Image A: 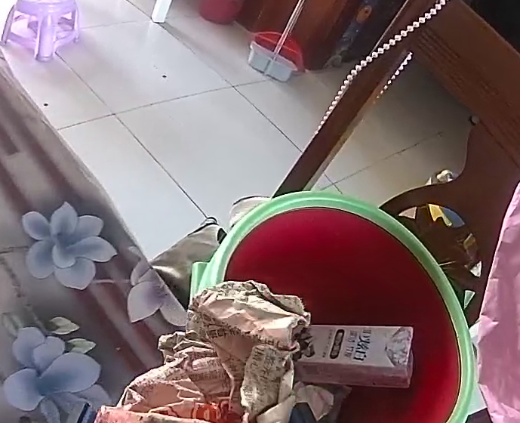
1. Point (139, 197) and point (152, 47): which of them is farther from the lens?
Point (152, 47)
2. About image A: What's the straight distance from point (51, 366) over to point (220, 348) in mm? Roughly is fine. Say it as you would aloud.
One hundred forty-eight millimetres
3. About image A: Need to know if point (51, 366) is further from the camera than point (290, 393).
Yep
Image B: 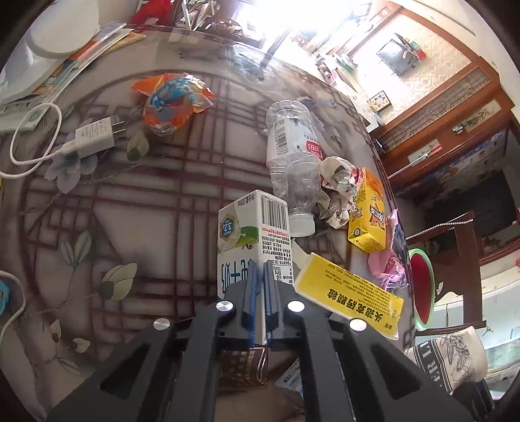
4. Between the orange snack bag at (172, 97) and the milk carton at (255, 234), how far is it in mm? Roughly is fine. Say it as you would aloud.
One hundred thirty-five millimetres
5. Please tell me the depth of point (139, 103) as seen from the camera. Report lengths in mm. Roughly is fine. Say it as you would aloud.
One hundred eighty-five millimetres
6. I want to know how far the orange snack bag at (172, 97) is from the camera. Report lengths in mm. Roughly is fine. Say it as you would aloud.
One hundred thirty-seven millimetres
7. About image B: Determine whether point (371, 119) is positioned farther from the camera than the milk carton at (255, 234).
Yep
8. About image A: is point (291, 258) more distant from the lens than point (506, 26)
Nope
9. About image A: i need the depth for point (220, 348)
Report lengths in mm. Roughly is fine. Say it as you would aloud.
One hundred fourteen millimetres
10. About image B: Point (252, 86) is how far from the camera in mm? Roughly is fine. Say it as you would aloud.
Two hundred ninety-nine millimetres
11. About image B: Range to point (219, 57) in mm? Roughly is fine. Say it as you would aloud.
Two hundred ninety-seven millimetres
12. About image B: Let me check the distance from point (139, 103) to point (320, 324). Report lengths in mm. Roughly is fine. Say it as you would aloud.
Two hundred eighty millimetres
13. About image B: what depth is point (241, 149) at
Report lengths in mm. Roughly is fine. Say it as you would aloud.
Two hundred thirty-three millimetres
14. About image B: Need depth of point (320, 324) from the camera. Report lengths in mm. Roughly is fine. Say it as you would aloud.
Sixty-seven millimetres
